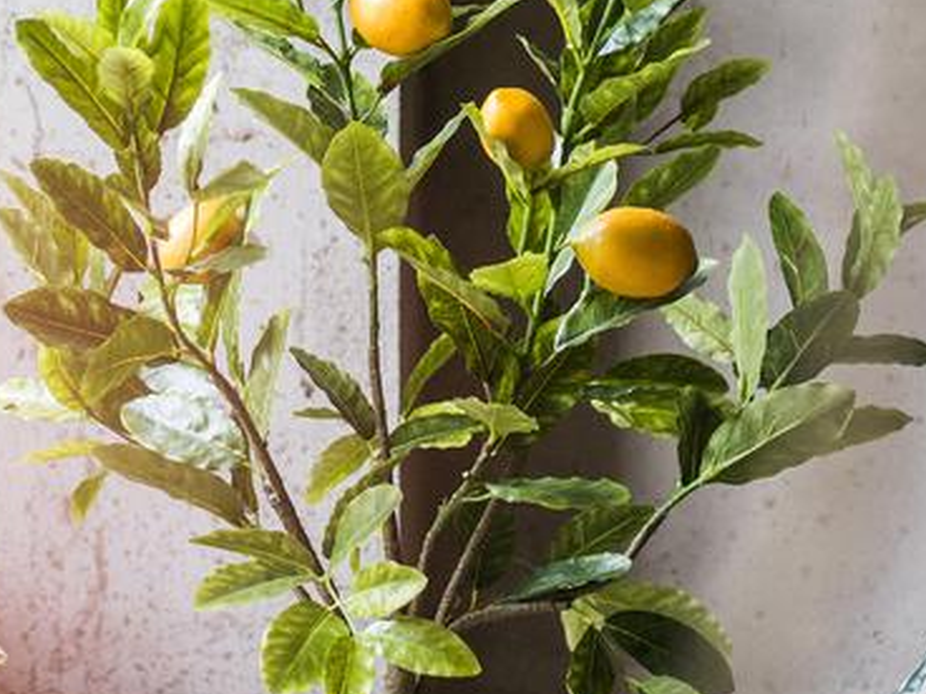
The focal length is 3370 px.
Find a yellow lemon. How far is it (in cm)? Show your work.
Position in the image: (637, 252)
Opposite edges: (572, 245), (695, 262)
Size in pixels = √((695 - 572)² + (262 - 245)²) = 124 px
Actual size ≈ 6.4 cm
Depth = focal length × actual size / size in pixels = 3370 × 6.4 / 124 = 173.9 cm
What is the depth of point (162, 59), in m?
1.682
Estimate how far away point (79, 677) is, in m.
2.281
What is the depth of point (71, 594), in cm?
227.9
